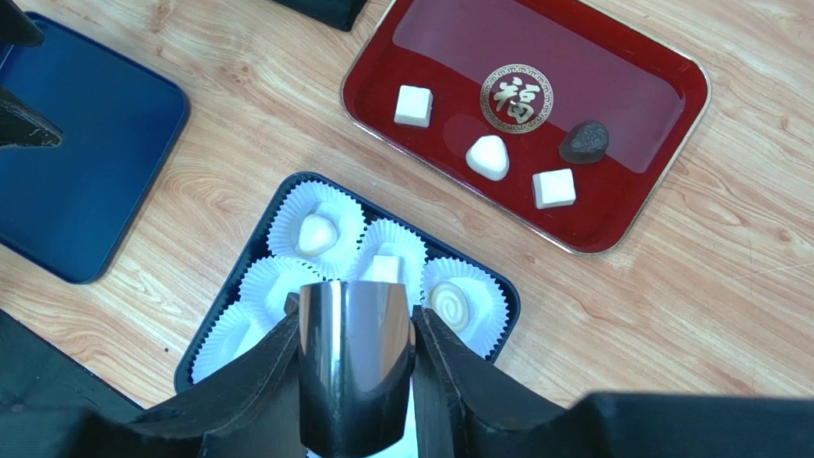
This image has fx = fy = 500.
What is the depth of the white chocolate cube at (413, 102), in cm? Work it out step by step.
True span ≈ 2.9 cm
Opposite edges: (411, 125), (416, 87)
Apparent span = √((416 - 411)² + (125 - 87)²) = 38 px
Depth = focal length · true span / apparent span = 500 · 2.9 / 38 = 38.2 cm
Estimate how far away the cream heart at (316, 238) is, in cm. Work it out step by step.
True span ≈ 3.1 cm
Opposite edges: (310, 256), (324, 218)
Apparent span = √((324 - 310)² + (256 - 218)²) = 40 px
Depth = focal length · true span / apparent span = 500 · 3.1 / 40 = 38.8 cm
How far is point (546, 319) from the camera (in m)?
0.377
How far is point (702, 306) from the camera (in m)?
0.366
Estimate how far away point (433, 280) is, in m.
0.368
